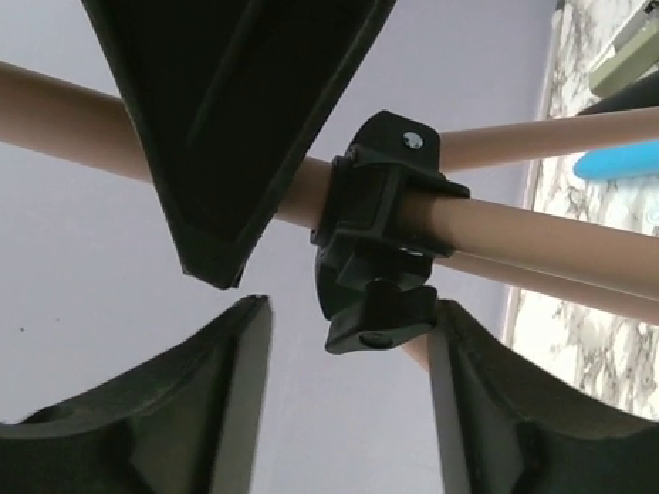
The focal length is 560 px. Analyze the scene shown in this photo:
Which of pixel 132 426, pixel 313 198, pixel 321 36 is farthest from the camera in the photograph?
pixel 313 198

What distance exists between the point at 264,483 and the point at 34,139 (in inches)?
20.59

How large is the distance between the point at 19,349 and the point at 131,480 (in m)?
0.55

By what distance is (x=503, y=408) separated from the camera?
7.4cm

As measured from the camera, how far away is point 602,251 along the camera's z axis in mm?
112

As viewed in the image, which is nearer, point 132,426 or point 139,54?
point 132,426

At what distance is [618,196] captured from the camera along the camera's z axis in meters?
0.50

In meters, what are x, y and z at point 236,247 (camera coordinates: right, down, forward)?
(-0.022, 0.000, 0.138)

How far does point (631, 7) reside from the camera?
22.37 inches

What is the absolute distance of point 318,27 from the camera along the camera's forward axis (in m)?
0.11

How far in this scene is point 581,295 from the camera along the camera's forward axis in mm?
141

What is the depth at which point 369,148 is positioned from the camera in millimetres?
149

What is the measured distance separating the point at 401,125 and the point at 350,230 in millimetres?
48

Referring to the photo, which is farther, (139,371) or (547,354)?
(547,354)

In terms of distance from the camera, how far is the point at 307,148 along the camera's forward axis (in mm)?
128

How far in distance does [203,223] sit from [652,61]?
20.56 inches

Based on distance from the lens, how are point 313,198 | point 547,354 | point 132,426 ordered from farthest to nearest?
point 547,354 > point 313,198 > point 132,426

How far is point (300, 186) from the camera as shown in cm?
14.1

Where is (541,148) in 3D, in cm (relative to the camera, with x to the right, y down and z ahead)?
(7.2, -3.4, 18.4)

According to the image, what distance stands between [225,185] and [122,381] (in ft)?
0.18

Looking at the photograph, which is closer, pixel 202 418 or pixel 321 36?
pixel 202 418

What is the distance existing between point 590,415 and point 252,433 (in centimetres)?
8.4

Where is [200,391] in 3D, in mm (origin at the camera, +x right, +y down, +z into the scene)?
(-21, 24, 93)
